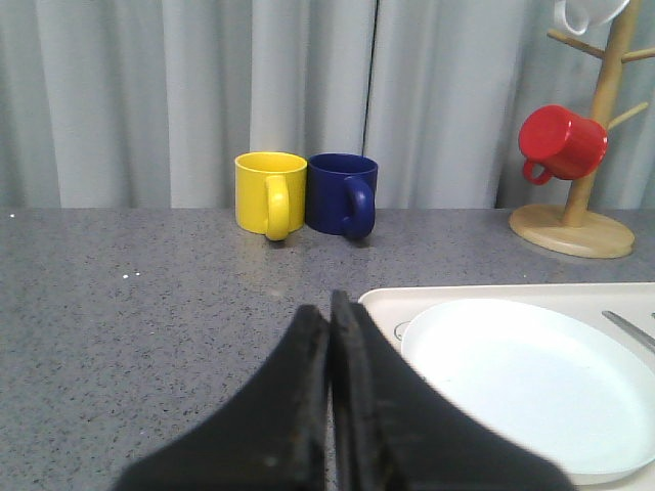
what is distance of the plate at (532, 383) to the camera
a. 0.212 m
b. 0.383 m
b. 0.383 m

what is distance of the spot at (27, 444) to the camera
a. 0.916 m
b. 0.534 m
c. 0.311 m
c. 0.311 m

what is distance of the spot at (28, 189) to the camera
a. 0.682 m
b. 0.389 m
a. 0.682 m

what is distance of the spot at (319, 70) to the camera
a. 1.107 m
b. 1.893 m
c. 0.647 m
c. 0.647 m

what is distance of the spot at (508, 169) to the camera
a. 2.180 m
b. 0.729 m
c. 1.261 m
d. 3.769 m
b. 0.729 m

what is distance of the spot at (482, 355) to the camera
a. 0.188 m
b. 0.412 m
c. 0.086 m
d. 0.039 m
b. 0.412 m

